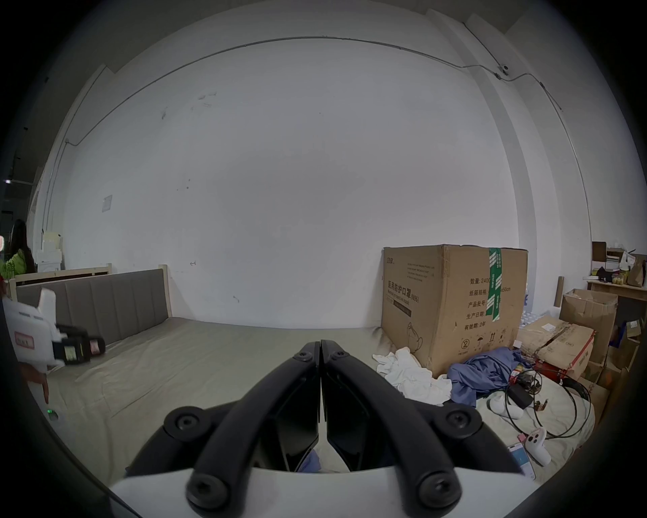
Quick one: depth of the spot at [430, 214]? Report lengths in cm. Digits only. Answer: 112.8
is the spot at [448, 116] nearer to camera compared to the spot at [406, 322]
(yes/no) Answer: no
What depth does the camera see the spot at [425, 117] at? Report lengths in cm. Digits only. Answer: 109.6
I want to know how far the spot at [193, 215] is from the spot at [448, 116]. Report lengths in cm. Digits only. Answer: 215.7
